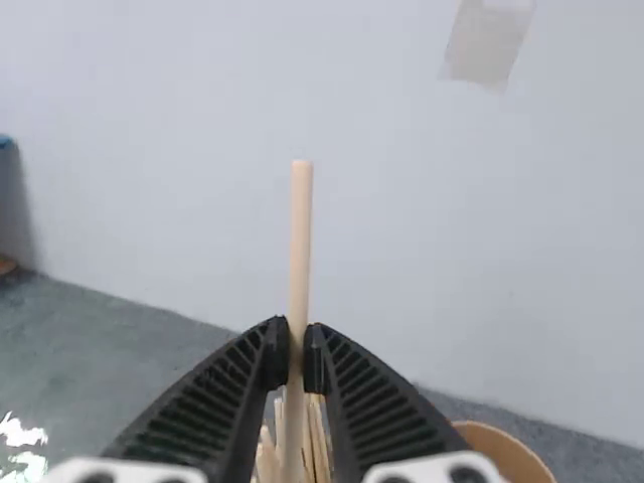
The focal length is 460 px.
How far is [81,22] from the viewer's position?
1.463 feet

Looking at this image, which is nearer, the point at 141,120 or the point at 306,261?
the point at 306,261

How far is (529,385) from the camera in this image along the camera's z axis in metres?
0.484

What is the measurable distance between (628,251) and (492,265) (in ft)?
0.361

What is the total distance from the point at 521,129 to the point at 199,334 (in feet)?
1.317

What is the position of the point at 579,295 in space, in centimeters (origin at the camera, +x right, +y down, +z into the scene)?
(24.3, 5.4, 42.4)

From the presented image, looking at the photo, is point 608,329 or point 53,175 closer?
point 608,329

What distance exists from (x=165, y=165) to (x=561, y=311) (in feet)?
1.389

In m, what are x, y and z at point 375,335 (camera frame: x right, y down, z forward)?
(0.067, 0.111, 0.512)

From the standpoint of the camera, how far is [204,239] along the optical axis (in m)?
0.520

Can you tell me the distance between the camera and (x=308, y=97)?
1.349ft

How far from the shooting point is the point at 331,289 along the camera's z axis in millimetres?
502

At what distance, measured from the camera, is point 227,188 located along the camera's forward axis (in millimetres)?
479

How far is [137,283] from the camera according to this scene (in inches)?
22.88

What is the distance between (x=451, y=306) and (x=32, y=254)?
1.773ft

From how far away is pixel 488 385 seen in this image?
0.499 metres

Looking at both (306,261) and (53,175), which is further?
(53,175)

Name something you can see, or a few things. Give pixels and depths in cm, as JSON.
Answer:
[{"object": "wooden chopstick", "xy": [298, 271], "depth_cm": 13.0}]
